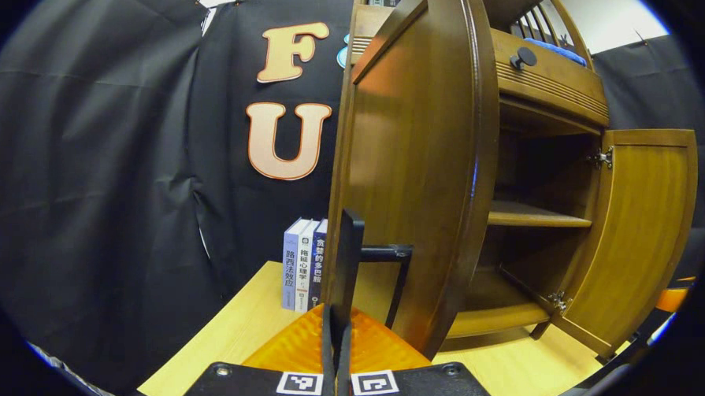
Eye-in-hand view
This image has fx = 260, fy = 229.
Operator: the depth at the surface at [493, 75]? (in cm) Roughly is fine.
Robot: 9 centimeters, roughly.
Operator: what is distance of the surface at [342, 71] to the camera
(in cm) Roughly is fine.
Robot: 82 centimeters from the camera.
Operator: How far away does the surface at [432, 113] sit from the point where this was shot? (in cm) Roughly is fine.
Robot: It's 13 centimeters away.
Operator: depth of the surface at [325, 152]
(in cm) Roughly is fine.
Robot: The camera is 87 centimeters from the surface at [325, 152].
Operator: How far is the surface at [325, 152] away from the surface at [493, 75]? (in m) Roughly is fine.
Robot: Close to 0.81 meters.
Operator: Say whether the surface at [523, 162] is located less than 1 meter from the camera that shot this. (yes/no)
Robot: Yes.
